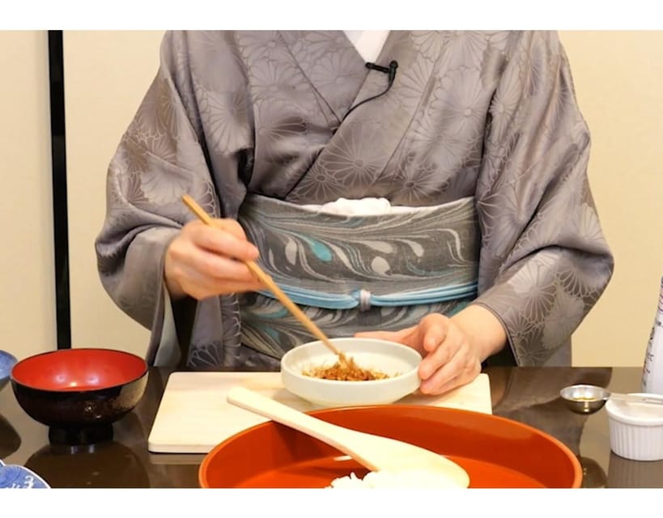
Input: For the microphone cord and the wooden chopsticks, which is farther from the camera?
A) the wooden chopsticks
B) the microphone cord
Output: B
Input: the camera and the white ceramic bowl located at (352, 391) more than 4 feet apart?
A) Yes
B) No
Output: A
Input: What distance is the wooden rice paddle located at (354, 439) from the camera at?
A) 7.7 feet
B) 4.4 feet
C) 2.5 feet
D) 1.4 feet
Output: B
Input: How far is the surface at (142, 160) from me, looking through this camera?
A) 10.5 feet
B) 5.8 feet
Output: B
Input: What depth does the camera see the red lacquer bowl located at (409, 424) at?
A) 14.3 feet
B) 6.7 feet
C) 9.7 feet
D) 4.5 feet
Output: D
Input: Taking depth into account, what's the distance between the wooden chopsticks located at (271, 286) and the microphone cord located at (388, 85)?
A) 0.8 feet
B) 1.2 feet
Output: B
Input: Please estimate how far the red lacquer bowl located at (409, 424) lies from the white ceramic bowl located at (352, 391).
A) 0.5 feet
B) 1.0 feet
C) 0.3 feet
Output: C
